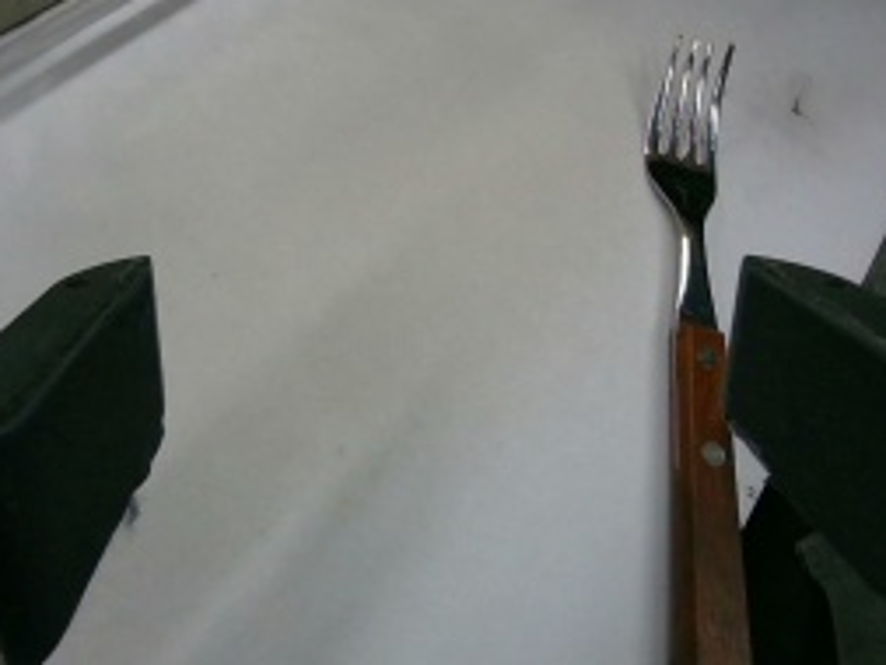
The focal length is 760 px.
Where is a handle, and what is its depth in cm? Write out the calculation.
Position in the image: (702, 407)
Edges: (675, 492), (734, 491)
Apparent size = √((734 − 675)² + (492 − 491)²) = 59 px
Physical size ≈ 1.4 cm
Depth = focal length × physical size / apparent size = 760 × 1.4 / 59 = 18.0 cm
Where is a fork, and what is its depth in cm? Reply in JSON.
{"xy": [709, 586], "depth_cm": 17.2}
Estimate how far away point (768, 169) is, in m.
0.257
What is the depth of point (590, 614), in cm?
17.5
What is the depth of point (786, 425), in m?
0.088
